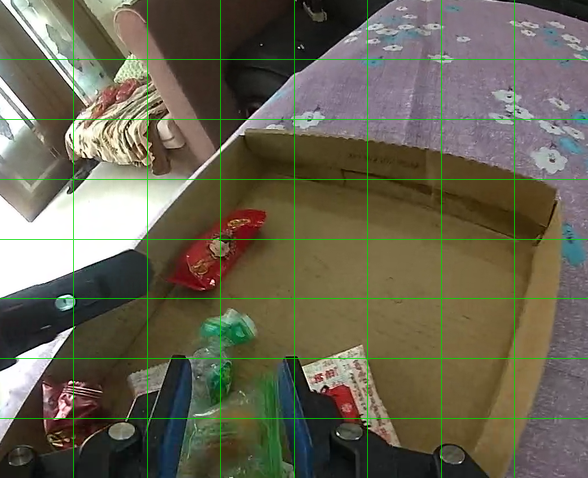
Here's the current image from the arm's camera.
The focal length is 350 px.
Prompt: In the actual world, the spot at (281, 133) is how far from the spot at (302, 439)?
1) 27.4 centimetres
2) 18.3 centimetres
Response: 2) 18.3 centimetres

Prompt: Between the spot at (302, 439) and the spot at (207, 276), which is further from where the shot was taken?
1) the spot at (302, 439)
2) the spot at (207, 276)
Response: 2) the spot at (207, 276)

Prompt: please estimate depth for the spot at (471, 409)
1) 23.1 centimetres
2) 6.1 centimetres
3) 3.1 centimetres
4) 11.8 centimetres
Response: 4) 11.8 centimetres

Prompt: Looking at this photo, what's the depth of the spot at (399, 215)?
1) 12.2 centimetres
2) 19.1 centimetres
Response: 2) 19.1 centimetres

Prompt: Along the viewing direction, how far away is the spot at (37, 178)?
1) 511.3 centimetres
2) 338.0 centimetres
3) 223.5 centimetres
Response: 3) 223.5 centimetres

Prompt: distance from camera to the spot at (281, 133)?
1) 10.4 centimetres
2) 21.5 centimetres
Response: 2) 21.5 centimetres

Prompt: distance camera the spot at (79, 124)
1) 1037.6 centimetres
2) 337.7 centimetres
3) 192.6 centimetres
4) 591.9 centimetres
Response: 3) 192.6 centimetres

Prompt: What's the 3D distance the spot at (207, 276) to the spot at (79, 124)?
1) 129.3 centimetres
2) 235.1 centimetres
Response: 2) 235.1 centimetres

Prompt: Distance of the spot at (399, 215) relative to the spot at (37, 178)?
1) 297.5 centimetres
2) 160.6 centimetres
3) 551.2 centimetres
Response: 1) 297.5 centimetres

